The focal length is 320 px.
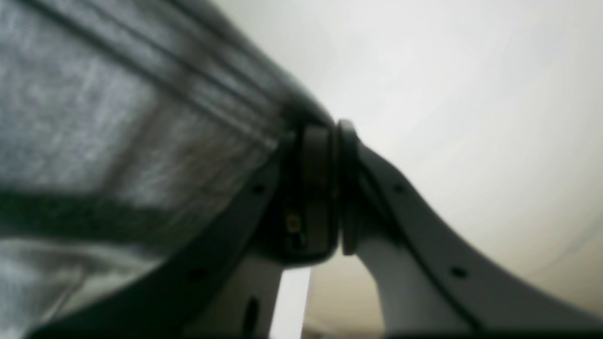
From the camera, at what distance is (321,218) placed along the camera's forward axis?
0.098 metres

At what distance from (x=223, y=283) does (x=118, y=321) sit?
16mm

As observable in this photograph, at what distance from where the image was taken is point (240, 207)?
80 mm

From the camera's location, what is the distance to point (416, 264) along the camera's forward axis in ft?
0.198

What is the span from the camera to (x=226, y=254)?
6.5 cm

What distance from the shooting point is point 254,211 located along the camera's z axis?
0.256ft

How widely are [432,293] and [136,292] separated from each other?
50 mm

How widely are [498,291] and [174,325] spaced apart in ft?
0.170

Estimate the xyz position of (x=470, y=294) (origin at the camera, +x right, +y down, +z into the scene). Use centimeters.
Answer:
(2.8, 2.1, 5.1)

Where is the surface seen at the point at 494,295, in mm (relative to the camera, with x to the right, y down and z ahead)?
(32, 21, 51)

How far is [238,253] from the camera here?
0.065 metres

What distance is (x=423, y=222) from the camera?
7.0cm

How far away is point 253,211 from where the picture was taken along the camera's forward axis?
78 mm

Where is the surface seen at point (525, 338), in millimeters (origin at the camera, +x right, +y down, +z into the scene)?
(26, 20, 36)

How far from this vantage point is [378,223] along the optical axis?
81mm
